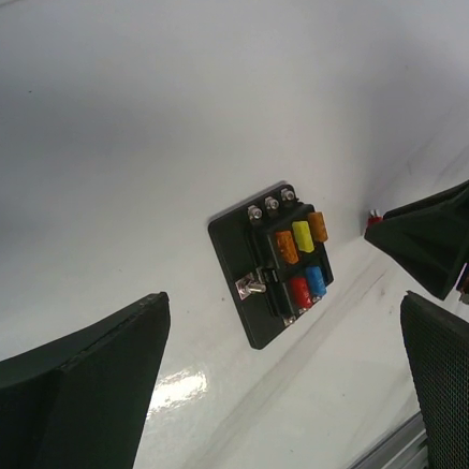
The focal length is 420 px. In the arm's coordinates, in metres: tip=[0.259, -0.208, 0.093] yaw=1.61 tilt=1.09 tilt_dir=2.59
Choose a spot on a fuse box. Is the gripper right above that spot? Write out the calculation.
Fuse box: at (268, 239)
Spot straight below the gripper: (148, 279)
Gap right in the picture ≈ 0.063 m
Gap up in the picture ≈ 0.018 m
Picture right, in the arm's axes = (cos(yaw), sin(yaw)) = (cos(1.61), sin(1.61)) = (-0.039, 0.999)
Picture up, in the arm's axes = (-sin(yaw), cos(yaw)) = (-0.999, -0.039)
Move = gap right × picture right + gap up × picture up = 0.063 × (-0.039, 0.999) + 0.018 × (-0.999, -0.039) = (-0.020, 0.062) m
Goal = tip + move = (0.259, -0.208) + (-0.020, 0.062) = (0.239, -0.146) m
Length of the move = √((-0.020)² + 0.062²) = 0.065 m
Lined up (within 0.02 m)? 0.065 ≥ 0.02, so no
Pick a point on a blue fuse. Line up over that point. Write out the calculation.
Blue fuse: at (313, 275)
Spot straight below the gripper: (148, 279)
Gap right in the picture ≈ 0.091 m
Gap up in the picture ≈ -0.004 m
Picture right, in the arm's axes = (cos(yaw), sin(yaw)) = (cos(1.61), sin(1.61)) = (-0.039, 0.999)
Picture up, in the arm's axes = (-sin(yaw), cos(yaw)) = (-0.999, -0.039)
Move = gap right × picture right + gap up × picture up = 0.091 × (-0.039, 0.999) + (-0.004) × (-0.999, -0.039) = (0.000, 0.091) m
Goal = tip + move = (0.259, -0.208) + (0.000, 0.091) = (0.259, -0.117) m
Length of the move = √(0.000² + 0.091²) = 0.091 m
Lined up already (within 0.02 m)? 0.091 ≥ 0.02, so no
